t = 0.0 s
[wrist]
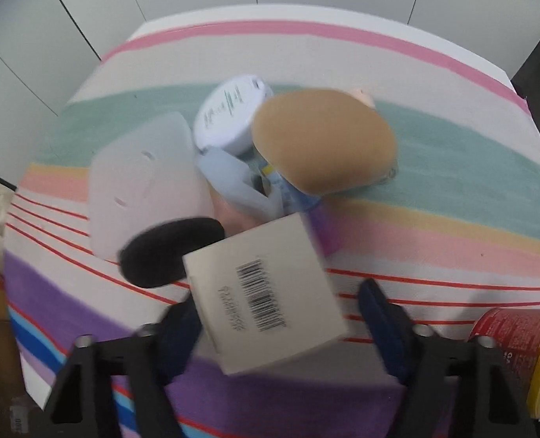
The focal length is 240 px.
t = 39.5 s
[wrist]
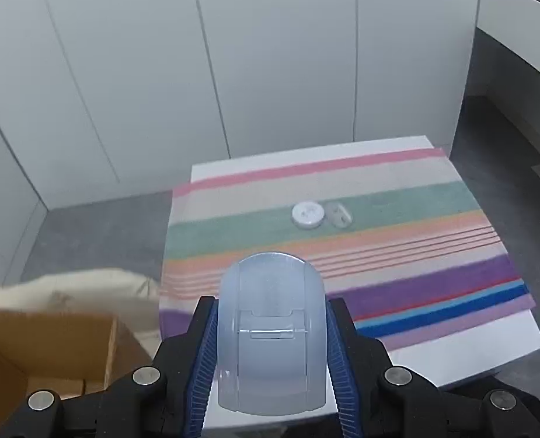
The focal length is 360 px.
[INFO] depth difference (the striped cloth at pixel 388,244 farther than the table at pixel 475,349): 15 centimeters
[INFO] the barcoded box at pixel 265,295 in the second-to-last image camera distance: 8 centimeters
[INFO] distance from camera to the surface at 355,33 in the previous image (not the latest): 18 centimeters
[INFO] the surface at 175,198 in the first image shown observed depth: 12 centimeters
